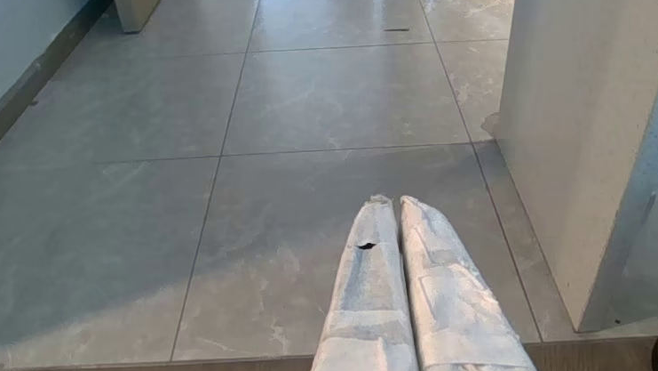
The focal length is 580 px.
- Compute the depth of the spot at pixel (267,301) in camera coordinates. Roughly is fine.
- 41 in.
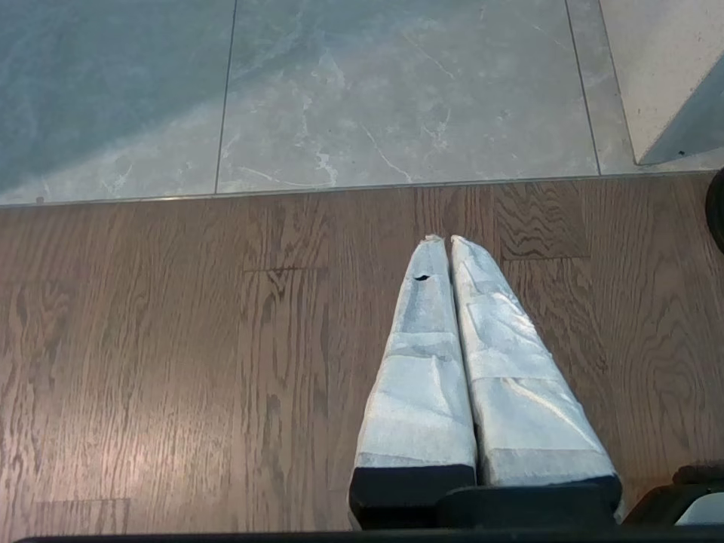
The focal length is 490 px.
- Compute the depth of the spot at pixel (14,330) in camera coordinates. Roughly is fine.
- 30 in.
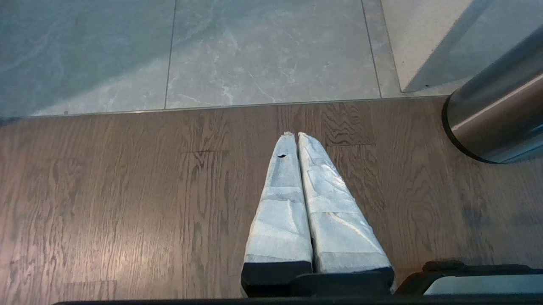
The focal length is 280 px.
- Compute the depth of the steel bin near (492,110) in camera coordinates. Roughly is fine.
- 24 in.
